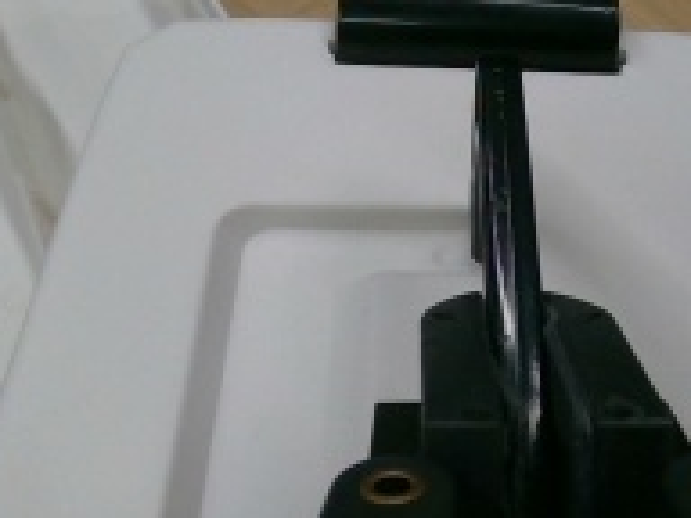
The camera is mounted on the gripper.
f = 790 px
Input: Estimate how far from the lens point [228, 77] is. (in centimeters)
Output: About 19.1 centimeters
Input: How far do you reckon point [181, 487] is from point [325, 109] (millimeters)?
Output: About 92 millimeters
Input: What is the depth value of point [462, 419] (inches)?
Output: About 3.0 inches
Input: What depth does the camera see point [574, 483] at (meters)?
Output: About 0.074 meters
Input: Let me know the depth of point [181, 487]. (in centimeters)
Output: About 12.8 centimeters
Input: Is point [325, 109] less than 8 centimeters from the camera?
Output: No
